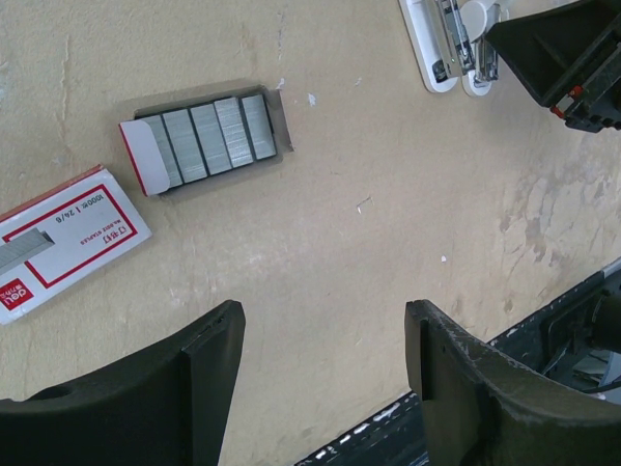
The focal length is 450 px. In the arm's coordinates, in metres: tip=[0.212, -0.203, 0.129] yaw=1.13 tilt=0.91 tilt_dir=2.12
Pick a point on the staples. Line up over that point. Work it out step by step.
Staples: pixel (207, 139)
Going straight down, the gripper lands at: (211, 259)
Gap right in the image ≈ -0.004 m
Gap up in the image ≈ 0.063 m
Image right, in the arm's axes = (cos(yaw), sin(yaw)) = (cos(1.13), sin(1.13)) = (0.427, 0.904)
Image up, in the arm's axes = (-sin(yaw), cos(yaw)) = (-0.904, 0.427)
Move = gap right · image right + gap up · image up = -0.004 · (0.427, 0.904) + 0.063 · (-0.904, 0.427) = (-0.059, 0.023) m
New position = tip + move = (0.212, -0.203) + (-0.059, 0.023) = (0.153, -0.180) m
Length of the move = √((-0.059)² + 0.023²) = 0.063 m
Already lined up (within 0.02 m)? 0.063 ≥ 0.02, so no
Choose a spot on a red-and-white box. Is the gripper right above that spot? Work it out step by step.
Red-and-white box: pixel (41, 244)
Going straight down, the gripper lands at: (211, 259)
Gap right in the image ≈ -0.077 m
Gap up in the image ≈ 0.016 m
Image right, in the arm's axes = (cos(yaw), sin(yaw)) = (cos(1.13), sin(1.13)) = (0.427, 0.904)
Image up, in the arm's axes = (-sin(yaw), cos(yaw)) = (-0.904, 0.427)
Move = gap right · image right + gap up · image up = -0.077 · (0.427, 0.904) + 0.016 · (-0.904, 0.427) = (-0.047, -0.063) m
New position = tip + move = (0.212, -0.203) + (-0.047, -0.063) = (0.165, -0.266) m
Length of the move = √((-0.047)² + (-0.063)²) = 0.079 m
Lined up (within 0.02 m)? 0.079 ≥ 0.02, so no
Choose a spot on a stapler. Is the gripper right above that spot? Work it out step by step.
Stapler: pixel (433, 34)
Going straight down, the gripper lands at: (211, 259)
Gap right in the image ≈ 0.155 m
Gap up in the image ≈ 0.146 m
Image right, in the arm's axes = (cos(yaw), sin(yaw)) = (cos(1.13), sin(1.13)) = (0.427, 0.904)
Image up, in the arm's axes = (-sin(yaw), cos(yaw)) = (-0.904, 0.427)
Move = gap right · image right + gap up · image up = 0.155 · (0.427, 0.904) + 0.146 · (-0.904, 0.427) = (-0.066, 0.202) m
New position = tip + move = (0.212, -0.203) + (-0.066, 0.202) = (0.146, -0.001) m
Length of the move = √((-0.066)² + 0.202²) = 0.213 m
Lined up (within 0.02 m)? 0.213 ≥ 0.02, so no
